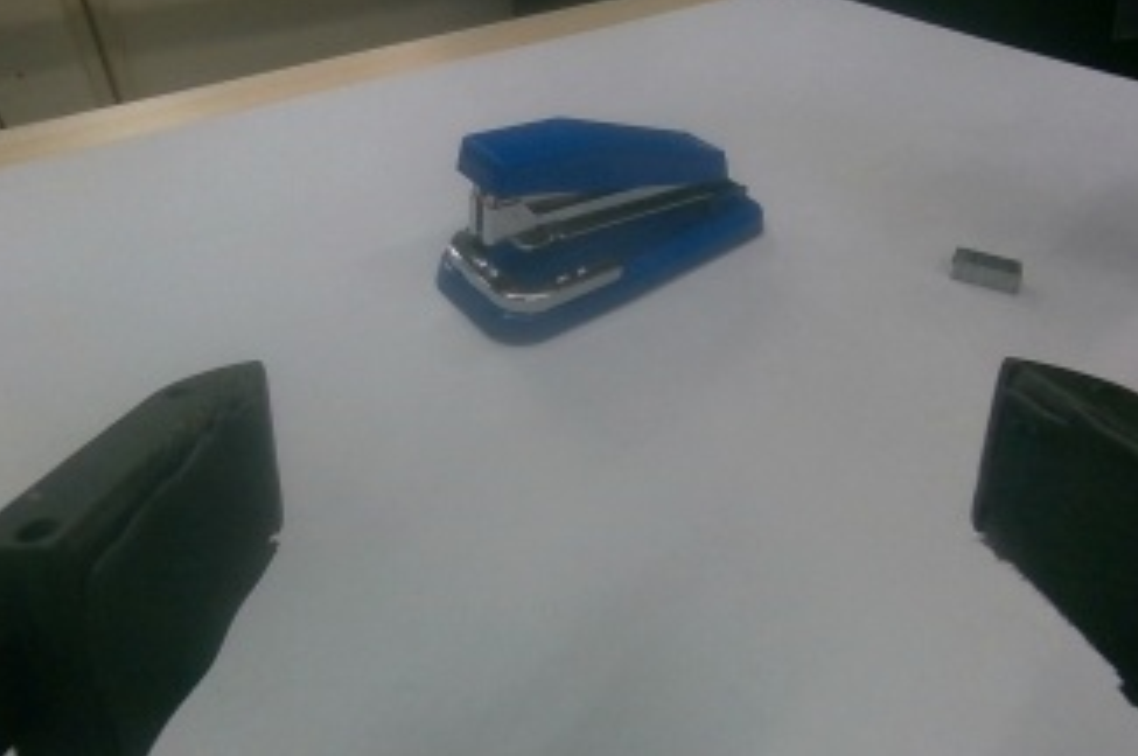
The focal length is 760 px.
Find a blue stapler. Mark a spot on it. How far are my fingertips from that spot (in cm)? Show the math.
Where the fingertips would meet: at (611, 393), depth ~ 11.4 cm
Blue stapler: at (604, 204), depth ~ 27.6 cm
Ahead = object depth - fingertip depth = 27.6 - 11.4 = 16.2 cm
Right of the fingertips ~ 1.1 cm
Down from the fingertips ~ -5.8 cm
Total distance = sqrt(ahead**2 + right**2 + down**2) = sqrt(16.2**2 + 1.1**2 + (-5.8)**2) = 17.2 cm
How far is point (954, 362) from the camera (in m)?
0.26
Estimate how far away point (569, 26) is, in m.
0.58
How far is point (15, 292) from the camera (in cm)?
27.2
